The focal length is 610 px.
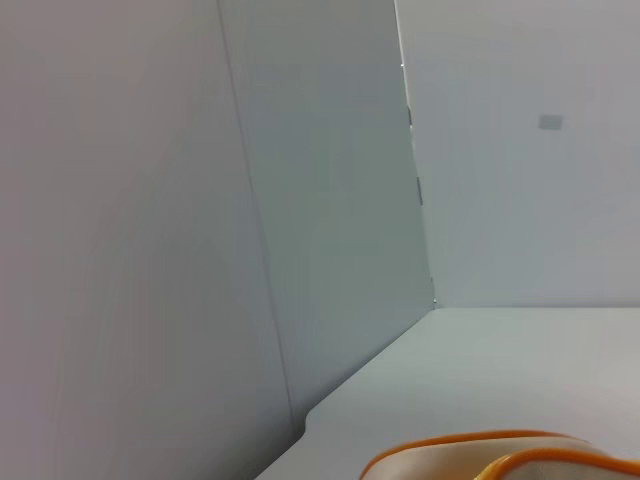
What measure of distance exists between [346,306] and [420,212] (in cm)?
27.4

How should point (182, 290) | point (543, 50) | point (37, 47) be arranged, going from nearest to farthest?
point (37, 47), point (182, 290), point (543, 50)

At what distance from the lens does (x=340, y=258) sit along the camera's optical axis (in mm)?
770

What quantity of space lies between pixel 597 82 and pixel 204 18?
0.53 m

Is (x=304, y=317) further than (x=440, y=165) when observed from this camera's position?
No

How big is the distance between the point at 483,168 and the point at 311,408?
457mm

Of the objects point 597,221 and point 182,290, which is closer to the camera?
point 182,290

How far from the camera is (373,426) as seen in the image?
62.2cm

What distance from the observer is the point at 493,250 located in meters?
0.94

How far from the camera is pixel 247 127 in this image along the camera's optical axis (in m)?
0.63

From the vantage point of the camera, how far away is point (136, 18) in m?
0.52

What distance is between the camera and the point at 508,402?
627 millimetres

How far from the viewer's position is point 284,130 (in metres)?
0.69

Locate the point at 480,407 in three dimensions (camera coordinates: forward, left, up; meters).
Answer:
(0.624, -0.170, -0.168)

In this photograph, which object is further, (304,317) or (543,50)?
(543,50)

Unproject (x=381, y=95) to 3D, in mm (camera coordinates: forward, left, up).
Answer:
(888, -99, 215)

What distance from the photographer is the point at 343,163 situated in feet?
2.60

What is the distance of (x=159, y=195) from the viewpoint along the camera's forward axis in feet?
1.73

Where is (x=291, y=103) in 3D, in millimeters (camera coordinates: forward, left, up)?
(704, 25, 161)

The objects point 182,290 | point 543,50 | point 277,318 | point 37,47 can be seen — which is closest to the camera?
point 37,47

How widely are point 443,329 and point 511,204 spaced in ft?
0.70

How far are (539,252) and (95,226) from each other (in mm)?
663

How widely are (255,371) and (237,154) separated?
0.725 feet
